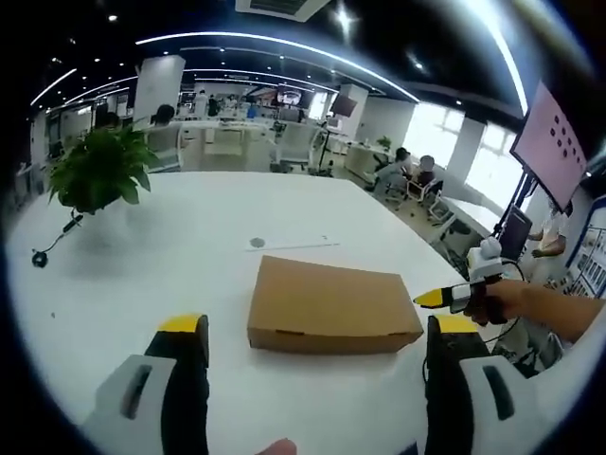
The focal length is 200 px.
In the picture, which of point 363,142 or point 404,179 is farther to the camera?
point 363,142

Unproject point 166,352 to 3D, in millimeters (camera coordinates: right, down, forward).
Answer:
(-65, 53, 57)

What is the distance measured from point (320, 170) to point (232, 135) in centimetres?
223.3

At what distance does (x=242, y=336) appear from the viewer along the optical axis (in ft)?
1.004

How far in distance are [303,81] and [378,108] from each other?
2.674 m

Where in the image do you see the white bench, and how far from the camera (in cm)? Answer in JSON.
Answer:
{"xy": [170, 256], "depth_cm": 40.2}

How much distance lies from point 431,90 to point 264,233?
17.878 ft

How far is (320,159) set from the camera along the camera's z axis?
3.882 meters

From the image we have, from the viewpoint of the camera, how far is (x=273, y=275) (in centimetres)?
33.3

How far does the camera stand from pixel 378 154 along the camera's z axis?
147.68 inches

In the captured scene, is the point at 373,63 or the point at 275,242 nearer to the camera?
the point at 275,242

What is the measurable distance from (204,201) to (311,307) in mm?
576

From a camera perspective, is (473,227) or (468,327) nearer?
(468,327)

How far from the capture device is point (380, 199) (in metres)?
3.556

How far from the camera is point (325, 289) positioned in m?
0.334

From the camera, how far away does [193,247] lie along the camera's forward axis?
451 mm

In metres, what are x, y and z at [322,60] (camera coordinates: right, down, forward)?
(0.203, -4.410, 3.767)

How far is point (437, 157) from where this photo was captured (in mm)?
4319
